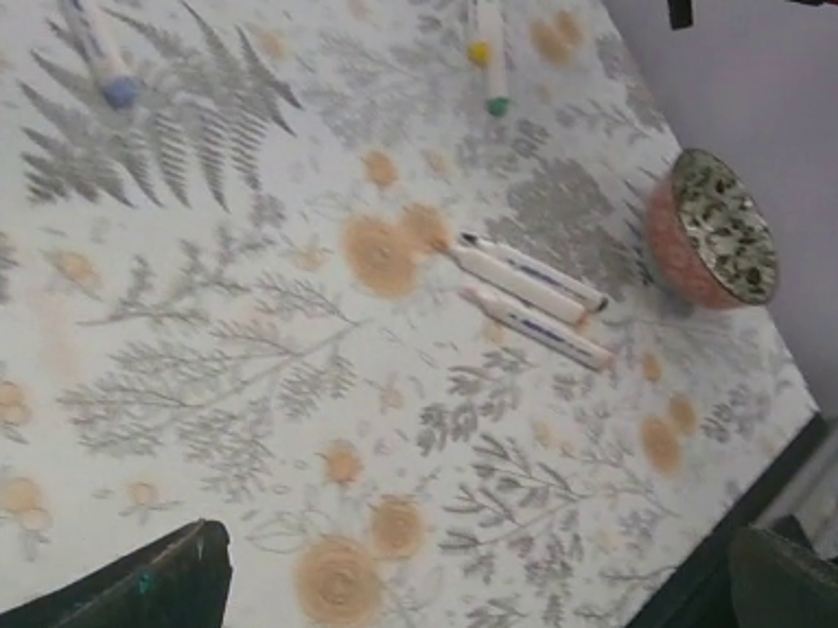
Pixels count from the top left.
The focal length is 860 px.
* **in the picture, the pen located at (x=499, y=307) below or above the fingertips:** above
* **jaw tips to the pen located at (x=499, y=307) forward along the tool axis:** 28 cm
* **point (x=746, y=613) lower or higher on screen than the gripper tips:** lower
